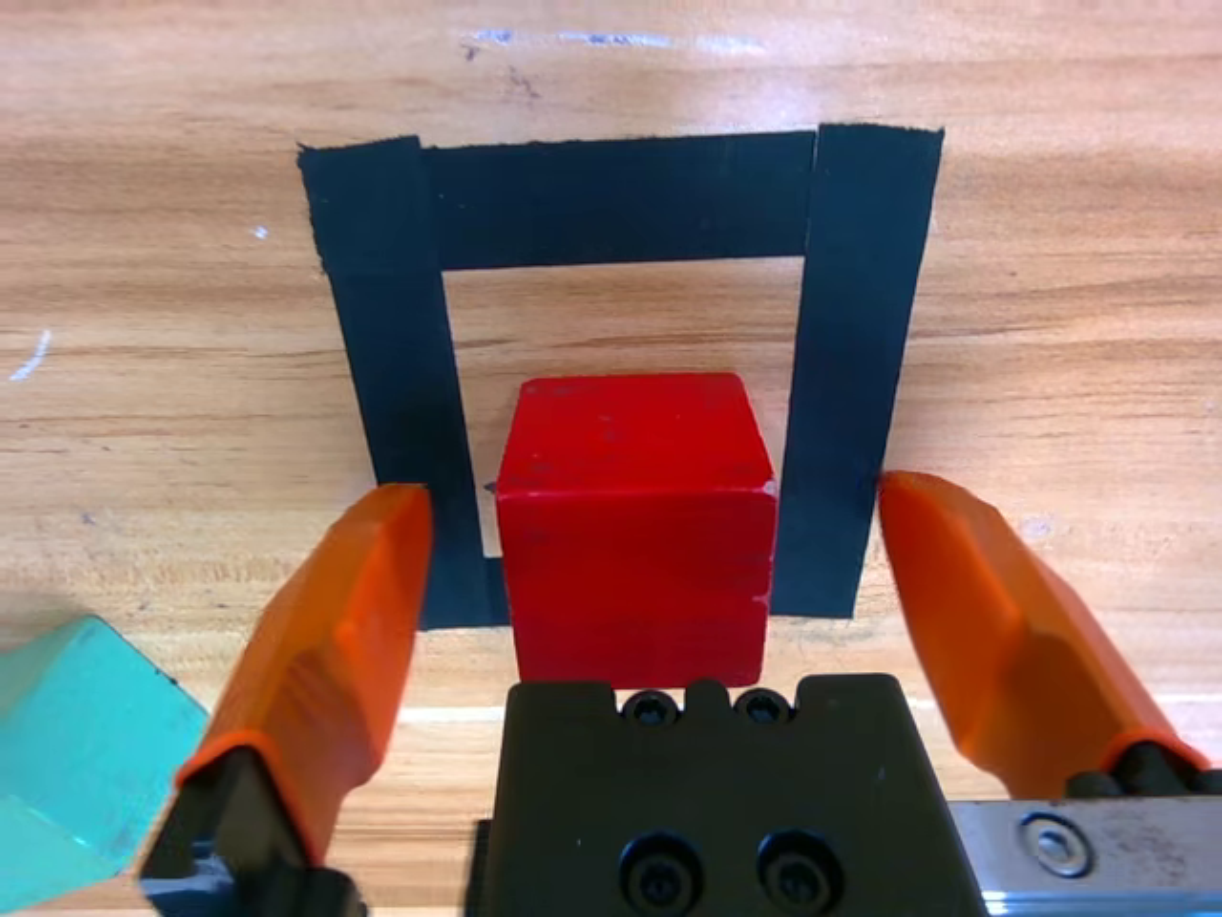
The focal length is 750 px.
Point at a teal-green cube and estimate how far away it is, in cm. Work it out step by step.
Position in the image: (77, 772)
Endpoints: (104, 623), (104, 879)
Size in the image = 879 - 623 = 256 px
Actual size ≈ 5.4 cm
Depth = focal length × actual size / size in the image = 750 × 5.4 / 256 = 15.8 cm
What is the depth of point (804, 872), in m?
0.064
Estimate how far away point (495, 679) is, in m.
0.181
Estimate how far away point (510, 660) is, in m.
0.178
